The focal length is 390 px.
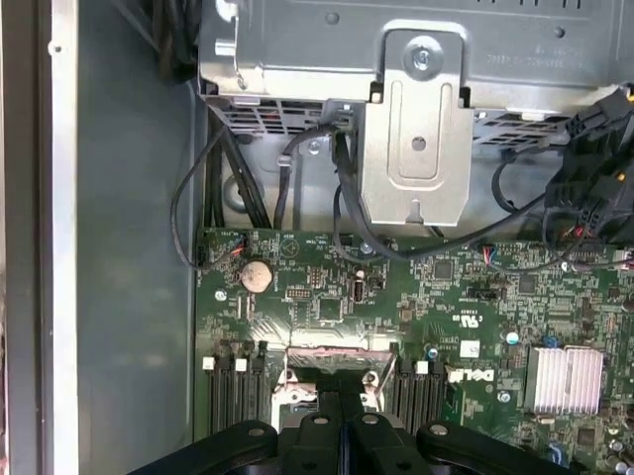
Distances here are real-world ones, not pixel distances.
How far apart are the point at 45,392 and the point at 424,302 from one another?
215mm

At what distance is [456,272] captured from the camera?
0.866 feet

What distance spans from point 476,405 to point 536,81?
0.210 metres

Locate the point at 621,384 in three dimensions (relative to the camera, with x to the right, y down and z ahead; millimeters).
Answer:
(214, 100, 272)

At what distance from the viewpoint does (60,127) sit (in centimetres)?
10.9

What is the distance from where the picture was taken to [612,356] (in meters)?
0.270

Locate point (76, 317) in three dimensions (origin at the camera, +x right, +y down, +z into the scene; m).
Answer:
(-0.069, 0.022, 0.112)

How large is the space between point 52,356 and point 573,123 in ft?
0.706

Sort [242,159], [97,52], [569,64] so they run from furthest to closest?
[242,159] > [569,64] > [97,52]

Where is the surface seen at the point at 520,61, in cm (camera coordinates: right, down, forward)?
(9.1, -8.1, 17.3)

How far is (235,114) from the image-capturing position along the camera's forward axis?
0.699 ft

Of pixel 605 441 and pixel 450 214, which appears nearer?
pixel 450 214

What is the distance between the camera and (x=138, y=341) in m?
0.178

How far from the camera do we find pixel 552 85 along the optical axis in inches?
6.91

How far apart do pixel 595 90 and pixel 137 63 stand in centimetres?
20.4

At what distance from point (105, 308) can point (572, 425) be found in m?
0.308

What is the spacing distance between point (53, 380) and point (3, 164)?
0.206 feet

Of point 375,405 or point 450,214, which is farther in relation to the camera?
point 375,405

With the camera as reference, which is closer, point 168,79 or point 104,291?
point 104,291

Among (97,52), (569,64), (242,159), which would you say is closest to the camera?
(97,52)

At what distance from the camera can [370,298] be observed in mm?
264

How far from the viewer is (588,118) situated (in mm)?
164

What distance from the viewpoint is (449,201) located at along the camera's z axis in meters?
0.176
